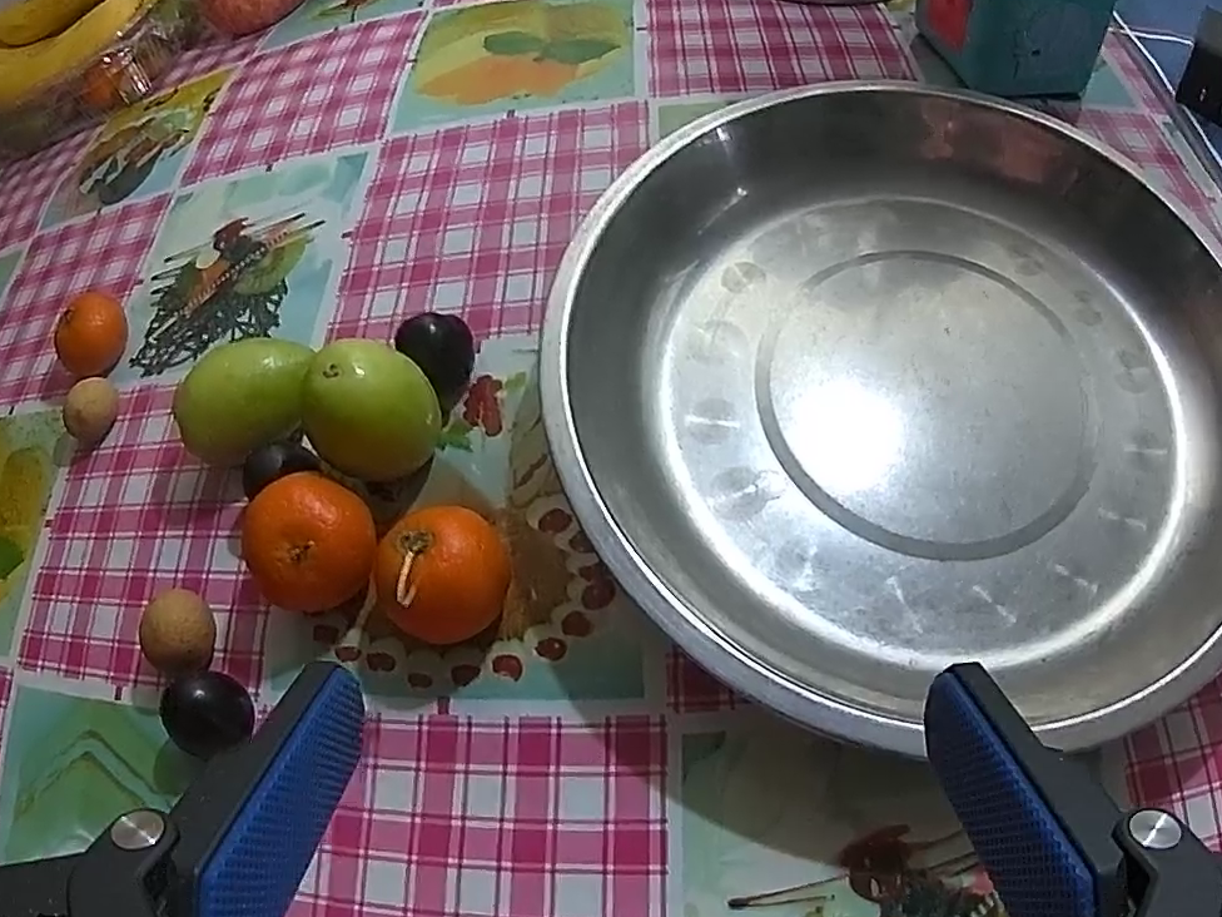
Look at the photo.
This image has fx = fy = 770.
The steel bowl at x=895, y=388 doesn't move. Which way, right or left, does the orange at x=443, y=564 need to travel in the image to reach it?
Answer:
Right
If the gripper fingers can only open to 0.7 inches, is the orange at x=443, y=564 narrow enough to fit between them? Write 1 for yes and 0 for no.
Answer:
0
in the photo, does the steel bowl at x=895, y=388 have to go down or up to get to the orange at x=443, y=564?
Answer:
Down
